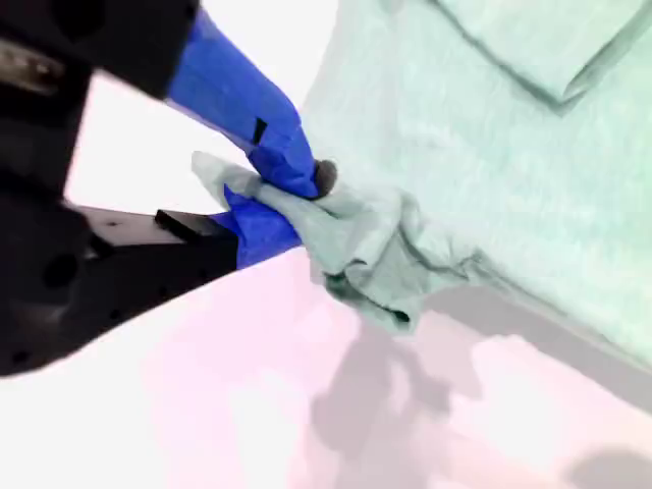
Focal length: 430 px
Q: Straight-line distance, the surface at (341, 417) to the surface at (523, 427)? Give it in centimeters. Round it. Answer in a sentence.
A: The 3D distance between the surface at (341, 417) and the surface at (523, 427) comes to 7 centimeters.
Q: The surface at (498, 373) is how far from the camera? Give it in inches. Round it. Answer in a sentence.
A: Looking through the camera, the surface at (498, 373) is about 6 inches away.
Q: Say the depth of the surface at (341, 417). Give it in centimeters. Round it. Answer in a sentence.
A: The surface at (341, 417) is at a depth of 18 centimeters.
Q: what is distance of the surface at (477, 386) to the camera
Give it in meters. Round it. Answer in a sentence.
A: From the lens, the surface at (477, 386) is about 0.14 meters away.
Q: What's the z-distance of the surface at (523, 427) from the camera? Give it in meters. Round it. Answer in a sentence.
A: Seen from the camera, the surface at (523, 427) lies at a depth of 0.13 meters.
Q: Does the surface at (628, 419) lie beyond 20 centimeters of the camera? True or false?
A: false
